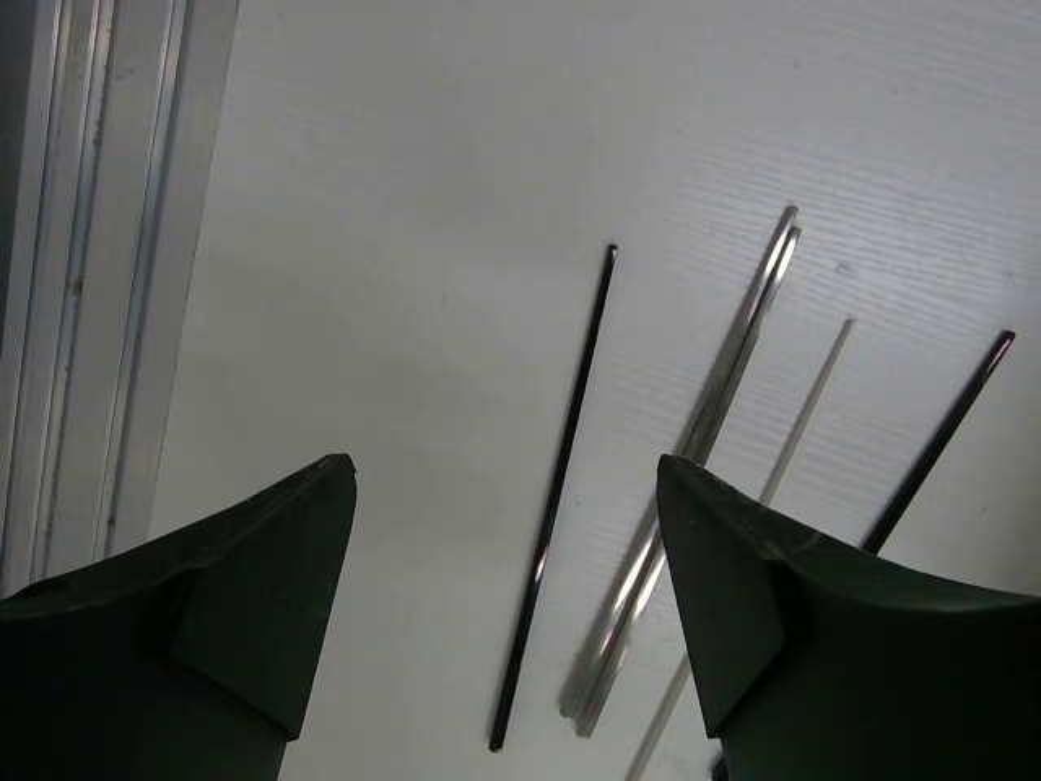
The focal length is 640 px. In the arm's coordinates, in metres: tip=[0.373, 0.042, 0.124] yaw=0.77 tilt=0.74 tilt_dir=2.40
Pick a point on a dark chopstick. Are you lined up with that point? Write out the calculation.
Dark chopstick: at (557, 490)
Spot straight below the gripper: (525, 398)
Offset right in the picture ≈ 0.013 m
Offset up in the picture ≈ -0.039 m
Picture right, in the arm's axes = (cos(yaw), sin(yaw)) = (cos(0.77), sin(0.77)) = (0.718, 0.696)
Picture up, in the arm's axes = (-sin(yaw), cos(yaw)) = (-0.696, 0.718)
Move = offset right * picture right + offset up * picture up = 0.013 * (0.718, 0.696) + (-0.039) * (-0.696, 0.718) = (0.036, -0.019) m
Goal = tip + move = (0.373, 0.042) + (0.036, -0.019) = (0.409, 0.023) m
Length of the move = sqrt(0.036^2 + (-0.019)^2) = 0.041 m
Lined up (within 0.02 m)? 0.041 >= 0.02, so no
